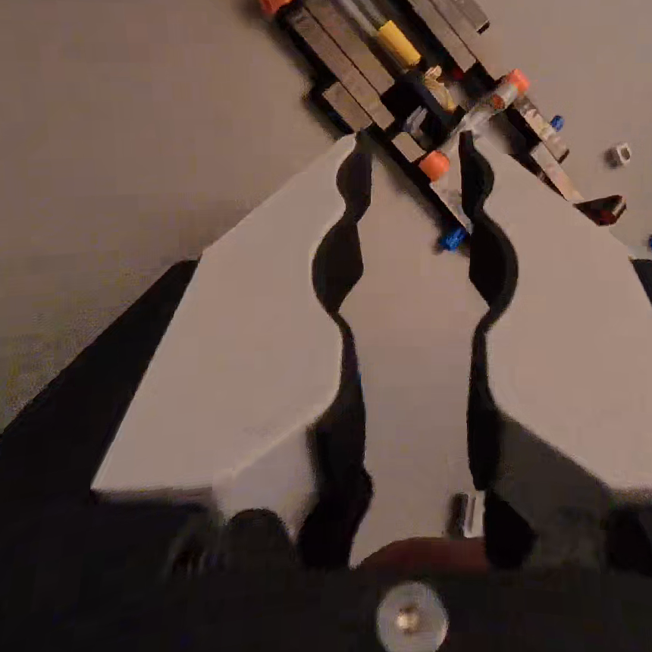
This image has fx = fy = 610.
Q: how much deeper in the frame is the surface at x=34, y=392 than the surface at x=580, y=282
Answer in inches.
A: 3.1 inches
Q: Does the surface at x=431, y=428 or the surface at x=313, y=196 sit farther from the camera?
A: the surface at x=431, y=428
Q: depth check: the surface at x=132, y=374 vs the surface at x=365, y=647, which is farther
A: the surface at x=132, y=374
Q: depth from camera for the surface at x=528, y=414
Answer in inches.
A: 2.8 inches
Q: How far do you reckon the surface at x=528, y=414 is from the surface at x=365, y=647 (inches)?
A: 1.2 inches
Q: Please give distance of the surface at x=132, y=374 from the surface at x=34, y=392. Answer in inches.
A: 3.7 inches
